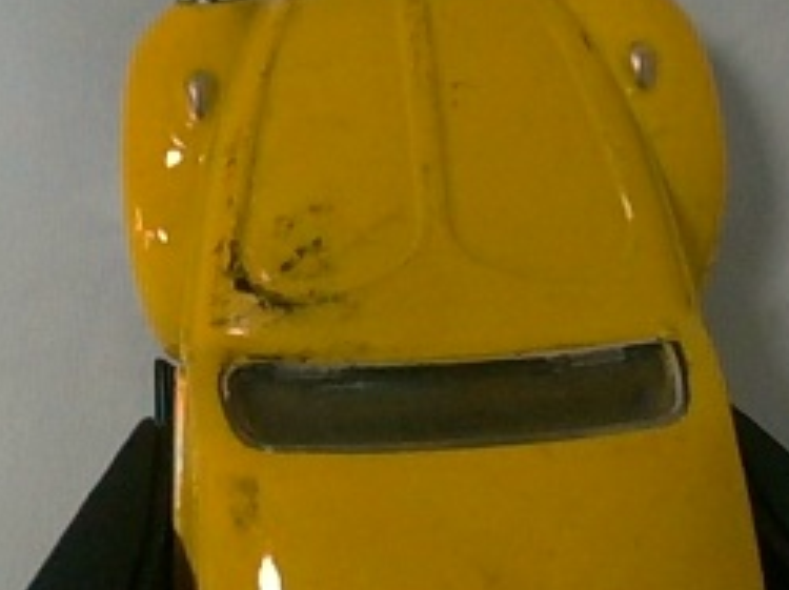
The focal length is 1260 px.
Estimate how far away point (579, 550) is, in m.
0.075
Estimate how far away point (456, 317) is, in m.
0.084
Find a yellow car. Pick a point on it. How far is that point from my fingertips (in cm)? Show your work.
Where the fingertips would meet: at (381, 461), depth ≈ 10.0 cm
Yellow car: at (424, 187), depth ≈ 8.7 cm
Forward = object depth - fingertip depth = 8.7 - 10.0 = -1.3 cm
Right of the fingertips ≈ 0.2 cm
Down from the fingertips ≈ -2.2 cm
Distance = √(forward² + right² + down²) = √((-1.3)² + 0.2² + (-2.2)²) = 2.6 cm
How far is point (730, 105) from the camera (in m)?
0.119
